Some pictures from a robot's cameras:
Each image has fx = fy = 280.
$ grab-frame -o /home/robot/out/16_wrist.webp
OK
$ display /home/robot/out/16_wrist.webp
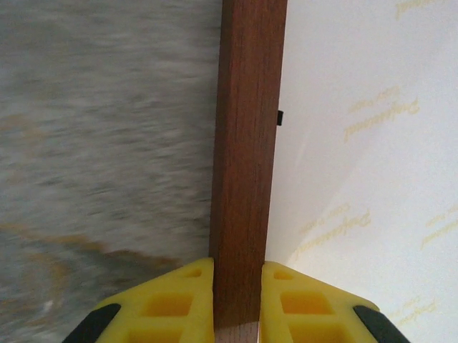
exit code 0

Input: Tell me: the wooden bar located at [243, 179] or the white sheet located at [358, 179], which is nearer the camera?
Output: The wooden bar is closer.
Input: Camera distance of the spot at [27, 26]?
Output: The spot at [27, 26] sits about 7.4 centimetres away.
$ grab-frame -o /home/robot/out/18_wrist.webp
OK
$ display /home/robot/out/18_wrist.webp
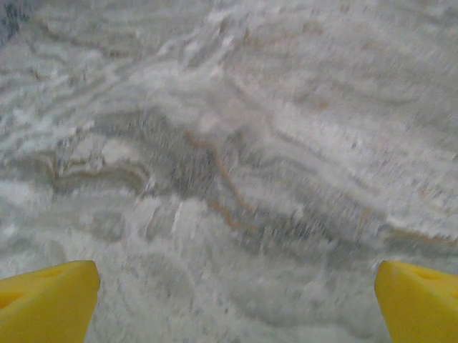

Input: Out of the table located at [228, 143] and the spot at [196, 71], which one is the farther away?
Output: The farther one is the spot at [196, 71].
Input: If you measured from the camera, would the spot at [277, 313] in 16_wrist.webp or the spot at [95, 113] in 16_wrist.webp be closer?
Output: The nearer one is the spot at [277, 313] in 16_wrist.webp.
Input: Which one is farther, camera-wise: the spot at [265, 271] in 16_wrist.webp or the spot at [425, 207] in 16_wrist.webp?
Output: The spot at [425, 207] in 16_wrist.webp, I'd say.
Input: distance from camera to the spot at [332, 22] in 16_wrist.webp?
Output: I'd estimate 9.3 centimetres.
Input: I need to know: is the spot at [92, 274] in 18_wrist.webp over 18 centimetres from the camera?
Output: Nope
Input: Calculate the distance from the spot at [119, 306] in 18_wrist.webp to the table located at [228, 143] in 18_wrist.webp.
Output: Around 9.3 centimetres.
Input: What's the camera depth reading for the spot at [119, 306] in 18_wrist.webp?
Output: Looks like 11.5 centimetres.
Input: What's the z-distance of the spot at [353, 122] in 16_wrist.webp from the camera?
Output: Approximately 10.1 centimetres.
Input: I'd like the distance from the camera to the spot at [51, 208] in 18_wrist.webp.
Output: I'd estimate 14.2 centimetres.
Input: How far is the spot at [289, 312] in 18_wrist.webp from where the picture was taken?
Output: About 10.9 centimetres.
